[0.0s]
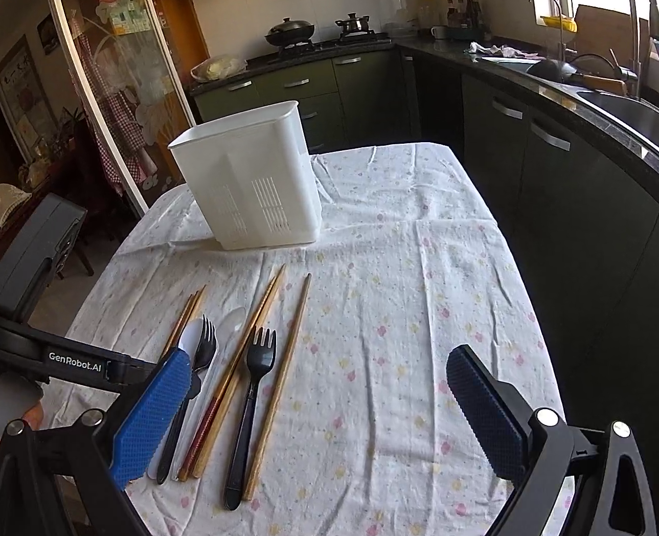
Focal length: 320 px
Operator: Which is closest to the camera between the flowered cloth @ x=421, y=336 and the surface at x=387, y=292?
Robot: The flowered cloth @ x=421, y=336
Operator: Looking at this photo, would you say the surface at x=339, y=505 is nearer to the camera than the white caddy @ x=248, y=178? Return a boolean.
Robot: True
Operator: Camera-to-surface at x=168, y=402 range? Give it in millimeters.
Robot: Approx. 88 mm
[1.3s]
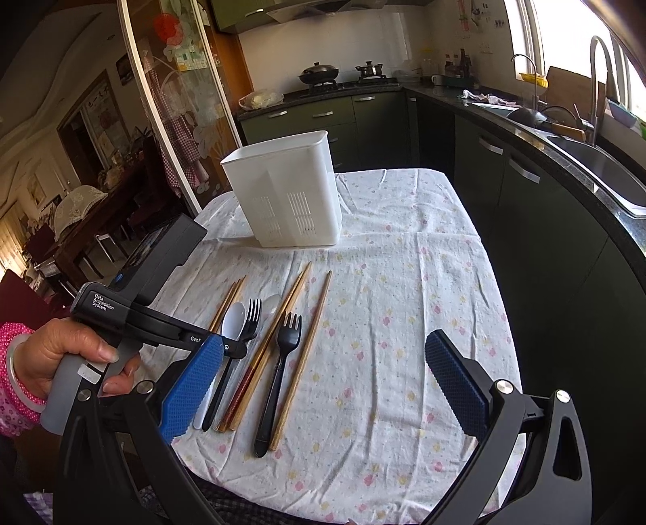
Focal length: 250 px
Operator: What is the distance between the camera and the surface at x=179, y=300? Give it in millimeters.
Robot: Approx. 362 mm
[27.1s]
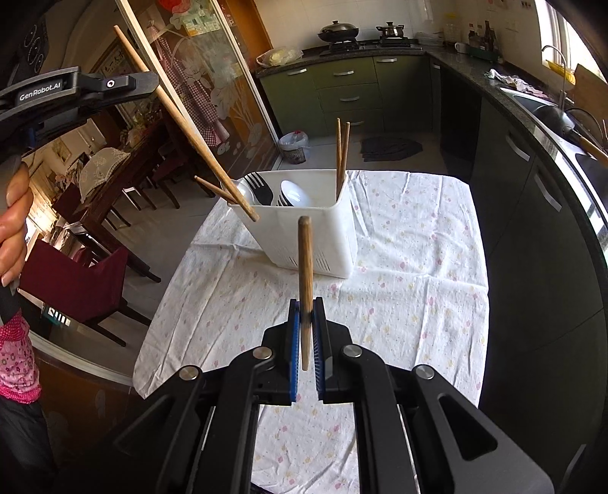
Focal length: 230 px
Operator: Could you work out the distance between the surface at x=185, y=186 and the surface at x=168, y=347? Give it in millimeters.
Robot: Approx. 2401 mm
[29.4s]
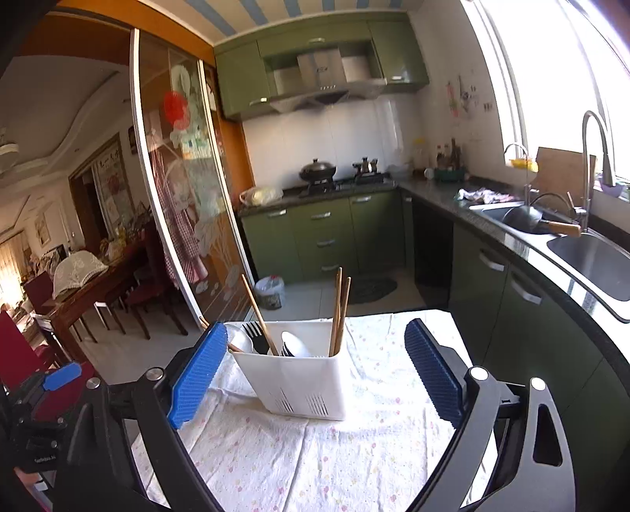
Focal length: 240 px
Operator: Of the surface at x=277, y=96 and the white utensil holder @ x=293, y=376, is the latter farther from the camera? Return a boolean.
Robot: False
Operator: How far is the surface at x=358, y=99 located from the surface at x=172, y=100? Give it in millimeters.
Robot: Approx. 1634 mm
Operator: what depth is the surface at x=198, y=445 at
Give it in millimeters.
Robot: Approx. 277 mm
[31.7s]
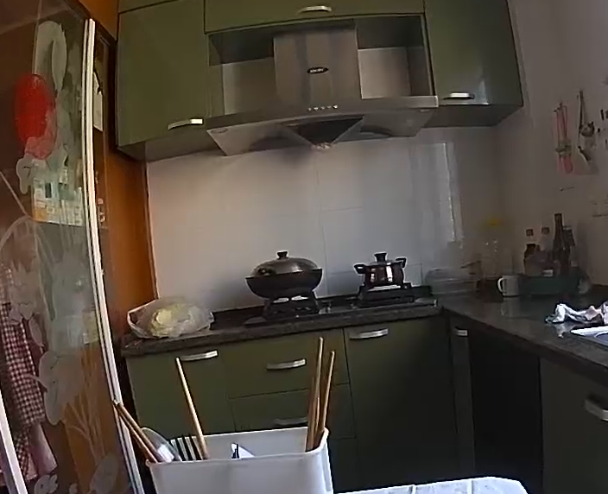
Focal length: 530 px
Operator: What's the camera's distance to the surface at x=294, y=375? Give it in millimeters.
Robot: Approx. 2020 mm
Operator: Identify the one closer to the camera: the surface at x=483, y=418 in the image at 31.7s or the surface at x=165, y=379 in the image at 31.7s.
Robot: The surface at x=483, y=418 in the image at 31.7s
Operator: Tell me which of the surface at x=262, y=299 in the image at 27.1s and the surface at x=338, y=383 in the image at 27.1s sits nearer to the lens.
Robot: The surface at x=338, y=383 in the image at 27.1s
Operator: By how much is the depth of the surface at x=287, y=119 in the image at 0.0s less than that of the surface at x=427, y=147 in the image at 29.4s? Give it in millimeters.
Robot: 1689 mm
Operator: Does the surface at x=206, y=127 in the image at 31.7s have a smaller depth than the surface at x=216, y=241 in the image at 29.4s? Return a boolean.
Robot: False
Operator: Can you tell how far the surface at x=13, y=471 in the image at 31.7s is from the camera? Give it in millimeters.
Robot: Approx. 1131 mm
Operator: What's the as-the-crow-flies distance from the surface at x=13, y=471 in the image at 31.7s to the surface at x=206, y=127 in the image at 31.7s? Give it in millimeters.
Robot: Approx. 1478 mm
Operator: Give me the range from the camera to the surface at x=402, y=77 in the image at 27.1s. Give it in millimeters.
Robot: Approx. 1218 mm
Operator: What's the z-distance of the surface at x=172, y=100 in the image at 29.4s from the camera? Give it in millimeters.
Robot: Approx. 1081 mm
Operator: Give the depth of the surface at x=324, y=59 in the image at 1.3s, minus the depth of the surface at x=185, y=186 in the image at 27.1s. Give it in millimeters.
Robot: -653 mm
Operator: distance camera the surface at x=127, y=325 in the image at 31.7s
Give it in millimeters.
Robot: Approx. 2194 mm
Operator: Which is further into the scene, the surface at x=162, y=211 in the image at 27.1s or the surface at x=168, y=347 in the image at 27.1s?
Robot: The surface at x=162, y=211 in the image at 27.1s
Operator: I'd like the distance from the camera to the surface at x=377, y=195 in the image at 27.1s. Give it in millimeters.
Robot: Approx. 435 mm
